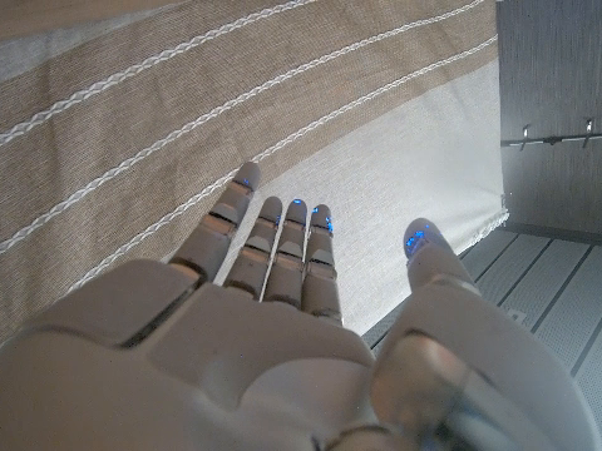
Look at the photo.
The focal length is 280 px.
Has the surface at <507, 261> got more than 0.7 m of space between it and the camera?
Yes.

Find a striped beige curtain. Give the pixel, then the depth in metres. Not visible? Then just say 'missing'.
<54, 138>, 0.434 m

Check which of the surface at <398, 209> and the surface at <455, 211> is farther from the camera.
Comparing how far the surface at <398, 209> and the surface at <455, 211> are from the camera, the farther is the surface at <455, 211>.

